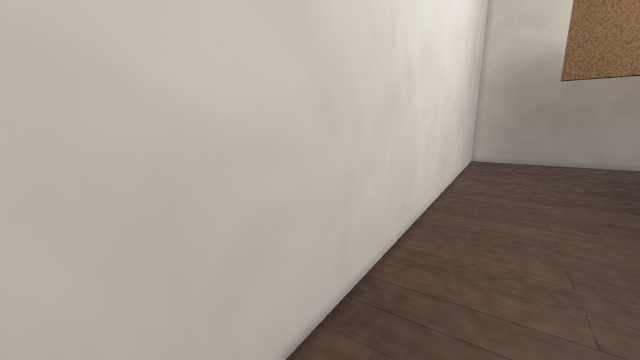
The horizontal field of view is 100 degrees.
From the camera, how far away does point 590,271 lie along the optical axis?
81.0cm

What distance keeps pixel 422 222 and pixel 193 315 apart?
1.083m

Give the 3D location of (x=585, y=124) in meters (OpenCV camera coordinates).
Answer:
(2.574, -0.538, 2.621)

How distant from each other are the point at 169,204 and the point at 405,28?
2.897ft

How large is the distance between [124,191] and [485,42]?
3.673 metres

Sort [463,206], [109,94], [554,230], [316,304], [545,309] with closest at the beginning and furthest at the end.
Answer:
[109,94]
[316,304]
[545,309]
[554,230]
[463,206]

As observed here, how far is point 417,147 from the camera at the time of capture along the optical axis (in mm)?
1141

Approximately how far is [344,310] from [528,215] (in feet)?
3.818

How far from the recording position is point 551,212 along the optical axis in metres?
1.348

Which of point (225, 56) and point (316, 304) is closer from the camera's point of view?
point (225, 56)

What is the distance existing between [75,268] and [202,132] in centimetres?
17.6

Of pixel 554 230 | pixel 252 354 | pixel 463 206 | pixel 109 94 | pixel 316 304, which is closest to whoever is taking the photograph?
pixel 109 94

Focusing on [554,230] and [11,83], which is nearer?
[11,83]

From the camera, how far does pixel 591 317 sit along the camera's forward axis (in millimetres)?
619

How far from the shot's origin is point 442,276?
2.592 ft

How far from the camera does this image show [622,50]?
70.21 inches

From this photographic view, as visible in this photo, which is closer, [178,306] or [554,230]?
[178,306]

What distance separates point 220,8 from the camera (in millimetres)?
326

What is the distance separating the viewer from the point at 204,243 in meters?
0.342

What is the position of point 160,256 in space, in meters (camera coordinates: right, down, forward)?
(-0.176, 0.084, 0.298)

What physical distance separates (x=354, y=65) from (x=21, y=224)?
590 mm

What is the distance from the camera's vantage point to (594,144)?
261.0cm

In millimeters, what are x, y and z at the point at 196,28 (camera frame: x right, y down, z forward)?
(-139, -171, 304)
